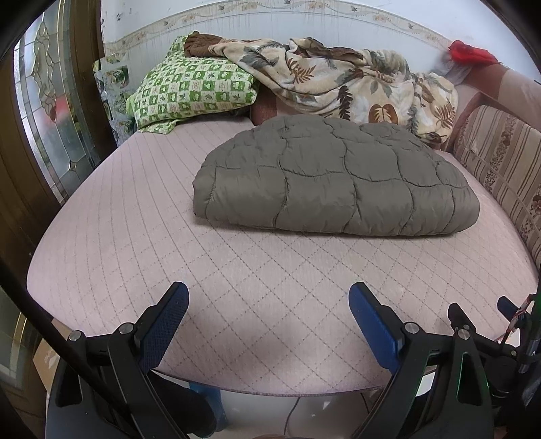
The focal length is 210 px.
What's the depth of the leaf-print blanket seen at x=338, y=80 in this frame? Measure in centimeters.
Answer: ~56 cm
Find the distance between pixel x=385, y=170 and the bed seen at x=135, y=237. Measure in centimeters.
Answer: ~43 cm
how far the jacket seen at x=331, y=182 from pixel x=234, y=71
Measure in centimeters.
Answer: ~54 cm
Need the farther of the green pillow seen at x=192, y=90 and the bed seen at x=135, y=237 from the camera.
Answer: the green pillow
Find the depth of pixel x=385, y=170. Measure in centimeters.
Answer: ~28 cm
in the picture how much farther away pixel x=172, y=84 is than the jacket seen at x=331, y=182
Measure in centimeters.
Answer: ~28 cm
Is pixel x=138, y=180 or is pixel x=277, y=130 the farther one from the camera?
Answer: pixel x=138, y=180
